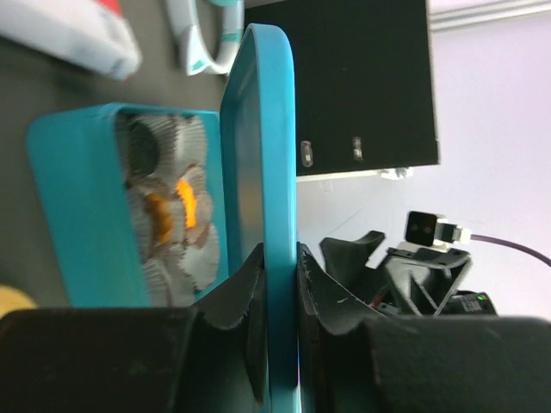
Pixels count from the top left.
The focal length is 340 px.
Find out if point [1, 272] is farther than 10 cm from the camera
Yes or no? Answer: Yes.
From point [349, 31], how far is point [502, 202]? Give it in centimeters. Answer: Roughly 51.4 cm.
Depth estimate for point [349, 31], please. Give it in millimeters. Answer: Roughly 516 mm.
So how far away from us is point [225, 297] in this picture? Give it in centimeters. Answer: Roughly 8.6 cm.
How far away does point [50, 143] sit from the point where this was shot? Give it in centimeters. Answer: Roughly 20.0 cm.
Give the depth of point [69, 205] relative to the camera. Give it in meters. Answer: Roughly 0.206 m.
